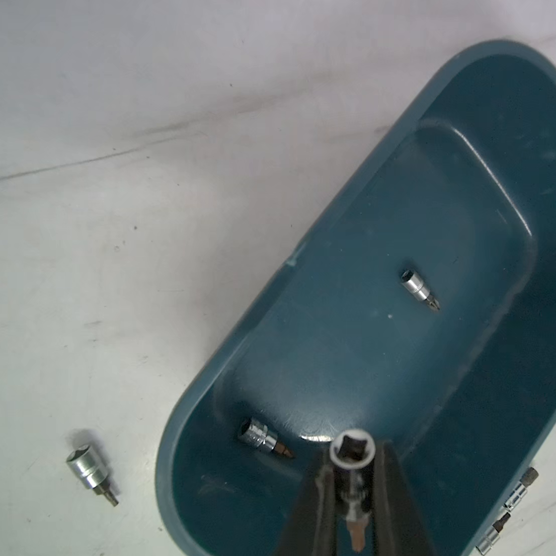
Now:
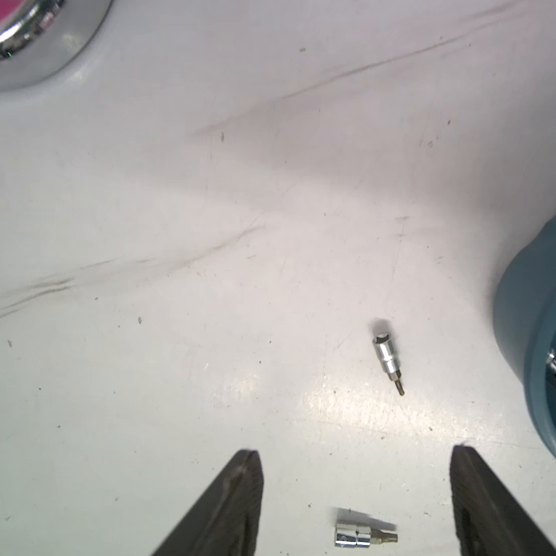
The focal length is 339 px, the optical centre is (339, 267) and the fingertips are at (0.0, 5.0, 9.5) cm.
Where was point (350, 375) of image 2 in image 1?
[48, 497]
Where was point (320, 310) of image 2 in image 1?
out of view
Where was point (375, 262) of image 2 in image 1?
[65, 372]
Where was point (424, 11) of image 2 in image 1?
[91, 122]
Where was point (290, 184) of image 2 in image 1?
out of view
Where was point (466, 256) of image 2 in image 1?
[174, 352]
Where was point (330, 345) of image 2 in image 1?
[16, 470]
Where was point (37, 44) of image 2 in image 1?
out of view
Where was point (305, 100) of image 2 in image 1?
out of view
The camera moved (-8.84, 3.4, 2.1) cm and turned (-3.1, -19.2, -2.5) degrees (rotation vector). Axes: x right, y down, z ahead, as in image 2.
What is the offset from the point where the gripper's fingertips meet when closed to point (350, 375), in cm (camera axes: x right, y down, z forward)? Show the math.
Match in image 1: (48, 497)
Lens distortion: small
Without the rotation = (48, 497) rotated by (3.1, 19.2, 2.5) degrees = (204, 424)
Parallax in x = 204 − 350 = -146 px
Pixels from centre = 204 − 339 = -135 px
Depth = (focal length × move right − pixels from centre × move ahead) ÷ parallax = (339 × (-8.84) − (-135) × 2.1) ÷ (-146) = (-2996.76 − (-283.5)) ÷ (-146) = -2713.26 ÷ (-146) = 18.6 cm
Right of the camera ≈ 0.6 cm
Down from the camera ≈ 5.5 cm
Offset = (right, down, depth) − fingertips = (0.6, 5.5, 18.6) − (0.0, 5.0, 9.5) = (0.6, 0.5, 9.1) cm
Between the fingers? no
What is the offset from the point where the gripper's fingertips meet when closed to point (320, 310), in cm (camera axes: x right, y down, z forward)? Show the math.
Match in image 1: out of view, so can't triangulate
Estimated depth ≈ 17.7 cm
Right of the camera = (x − centre x) × depth ÷ focal length = (320 − 339) × 17.7 ÷ 339 = -1.0 cm
Down from the camera = (y − centre y) × depth ÷ focal length = (310 − 267) × 17.7 ÷ 339 = 2.2 cm
Offset = (right, down, depth) − fingertips = (-1.0, 2.2, 17.7) − (0.0, 5.0, 9.5) = (-1.0, -2.8, 8.2) cm
Between the fingers? no
